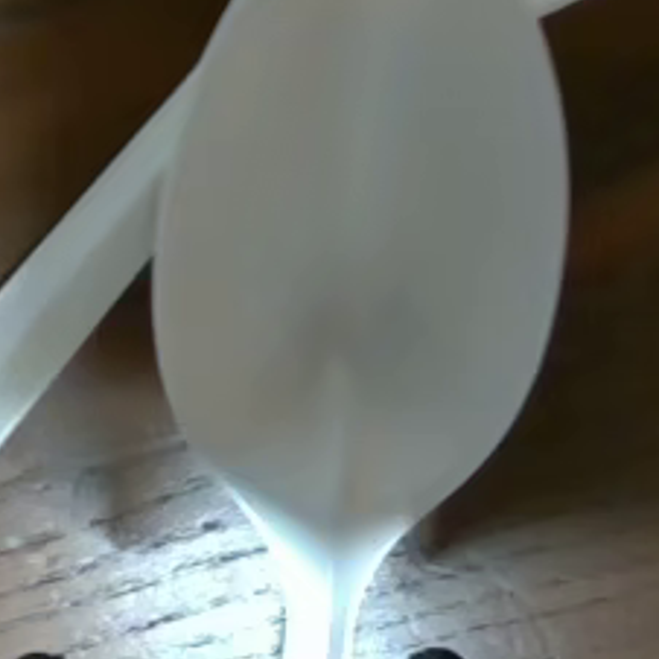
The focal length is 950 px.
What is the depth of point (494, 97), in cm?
8.4
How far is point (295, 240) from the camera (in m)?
0.09
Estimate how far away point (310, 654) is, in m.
0.12
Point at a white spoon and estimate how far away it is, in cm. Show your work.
Pixel: (365, 199)
Opposite edges: (158, 349), (503, 436)
Span in the image = sqrt((503 - 158)^2 + (436 - 349)^2) = 356 px
Physical span: about 3.5 cm
Depth = focal length * physical span / span in the image = 950 * 3.5 / 356 = 9.3 cm
